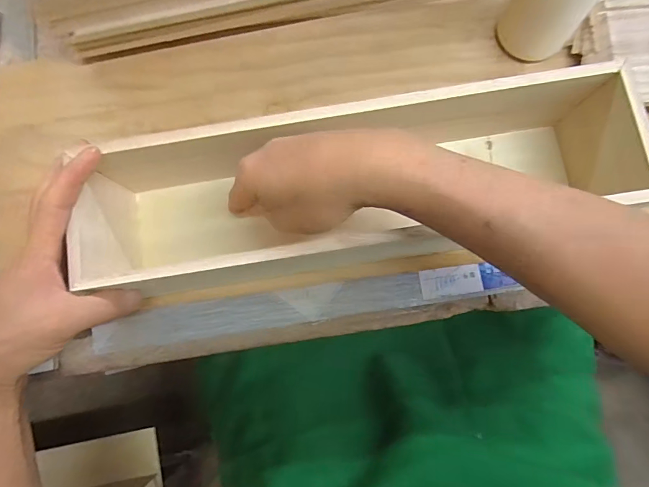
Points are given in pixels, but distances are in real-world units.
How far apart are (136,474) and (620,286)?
63.5 cm

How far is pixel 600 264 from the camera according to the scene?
18.1cm

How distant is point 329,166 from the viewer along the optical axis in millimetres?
208

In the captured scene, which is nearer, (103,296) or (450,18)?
(103,296)

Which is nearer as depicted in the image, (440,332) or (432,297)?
(432,297)

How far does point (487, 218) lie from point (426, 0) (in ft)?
0.950

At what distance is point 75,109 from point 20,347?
23.3 centimetres

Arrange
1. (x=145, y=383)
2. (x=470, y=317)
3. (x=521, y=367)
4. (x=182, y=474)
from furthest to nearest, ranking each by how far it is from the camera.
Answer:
(x=145, y=383)
(x=182, y=474)
(x=470, y=317)
(x=521, y=367)

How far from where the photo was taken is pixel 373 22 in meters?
0.384

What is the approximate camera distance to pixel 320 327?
1.173 ft

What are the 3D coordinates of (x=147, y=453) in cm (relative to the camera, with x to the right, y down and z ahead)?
(-25.4, 30.0, 57.4)

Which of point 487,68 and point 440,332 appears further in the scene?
point 440,332

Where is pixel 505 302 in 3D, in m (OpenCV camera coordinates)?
(0.161, 0.053, 0.362)

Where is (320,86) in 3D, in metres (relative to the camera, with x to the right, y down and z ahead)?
(-0.004, -0.150, 0.385)

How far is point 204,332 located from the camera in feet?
1.192

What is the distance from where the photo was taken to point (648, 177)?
0.870ft

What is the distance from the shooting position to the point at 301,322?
0.357 m

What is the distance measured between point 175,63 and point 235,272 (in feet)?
0.702

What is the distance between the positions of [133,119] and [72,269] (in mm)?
176

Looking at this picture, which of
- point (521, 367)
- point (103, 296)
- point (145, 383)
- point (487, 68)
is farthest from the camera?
point (145, 383)

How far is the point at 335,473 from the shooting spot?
37.7cm

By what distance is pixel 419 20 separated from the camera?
0.384m

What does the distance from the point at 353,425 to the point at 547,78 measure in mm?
349
